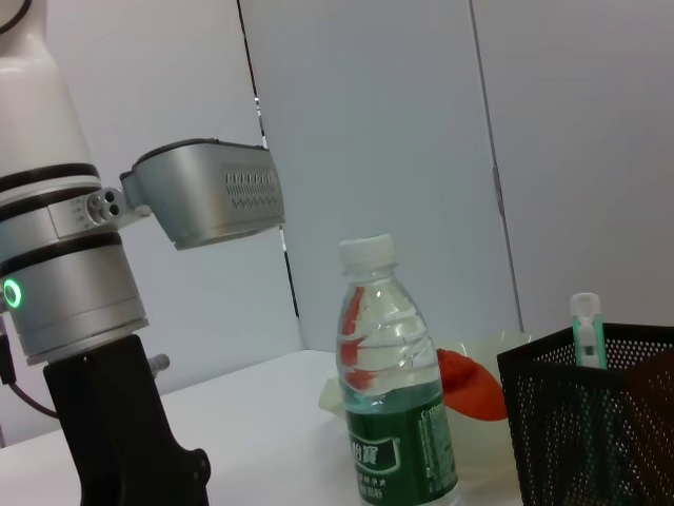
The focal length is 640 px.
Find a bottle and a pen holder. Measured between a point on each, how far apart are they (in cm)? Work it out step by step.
Bottle: pixel (395, 401), depth ≈ 35.0 cm
Pen holder: pixel (590, 423), depth ≈ 28.5 cm
Gap in the image plane ≈ 8.1 cm
Depth gap = 35.0 − 28.5 = 6.5 cm
Total distance = √(gap in the image plane² + depth gap²) = √(8.1² + 6.5²) = 10.4 cm
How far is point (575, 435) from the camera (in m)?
0.293
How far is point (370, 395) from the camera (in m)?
0.353
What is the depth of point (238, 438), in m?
0.602
